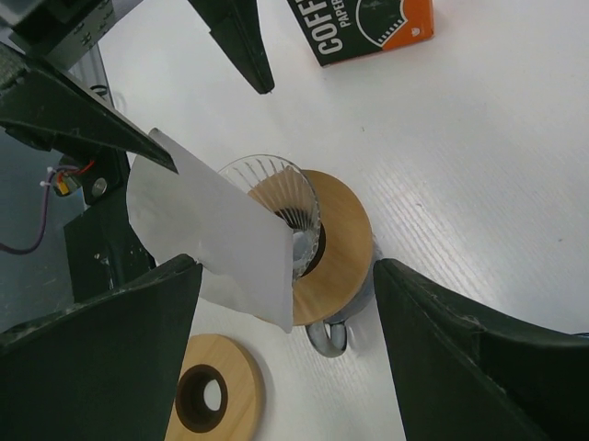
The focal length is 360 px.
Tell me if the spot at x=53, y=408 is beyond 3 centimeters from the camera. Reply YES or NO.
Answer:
YES
